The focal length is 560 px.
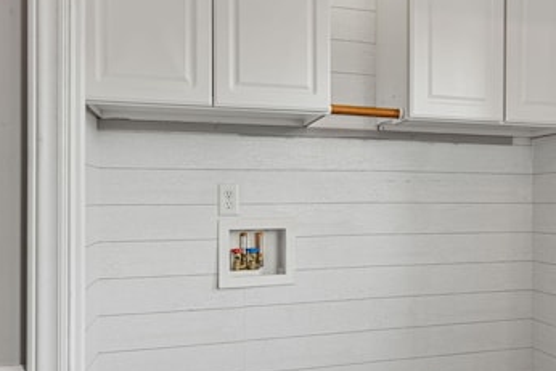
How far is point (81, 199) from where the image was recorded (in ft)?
4.02

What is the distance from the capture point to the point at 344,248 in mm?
2256

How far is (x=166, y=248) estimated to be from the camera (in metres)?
2.10

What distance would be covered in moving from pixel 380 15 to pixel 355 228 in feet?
2.89

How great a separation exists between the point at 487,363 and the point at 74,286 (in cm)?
187

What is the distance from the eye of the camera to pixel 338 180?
88.7 inches

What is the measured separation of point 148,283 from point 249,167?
22.4 inches

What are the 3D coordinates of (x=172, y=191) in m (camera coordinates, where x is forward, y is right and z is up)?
(2.10, -0.38, -0.02)

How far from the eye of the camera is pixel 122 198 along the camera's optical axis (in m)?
2.06

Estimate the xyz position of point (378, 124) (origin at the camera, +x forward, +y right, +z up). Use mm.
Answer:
(2239, 412, 248)

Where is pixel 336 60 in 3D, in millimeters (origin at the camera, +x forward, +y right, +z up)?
(2265, 244, 511)

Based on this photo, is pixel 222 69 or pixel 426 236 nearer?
pixel 222 69

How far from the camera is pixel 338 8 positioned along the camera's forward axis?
7.43ft

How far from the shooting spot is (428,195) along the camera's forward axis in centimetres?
233

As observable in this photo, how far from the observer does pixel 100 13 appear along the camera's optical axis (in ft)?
5.54

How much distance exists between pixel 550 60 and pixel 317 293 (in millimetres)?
1285

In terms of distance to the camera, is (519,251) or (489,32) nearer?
(489,32)

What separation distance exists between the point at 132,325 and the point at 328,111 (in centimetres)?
105

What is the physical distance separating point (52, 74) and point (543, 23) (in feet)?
5.82

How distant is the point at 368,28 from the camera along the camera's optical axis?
2294 mm
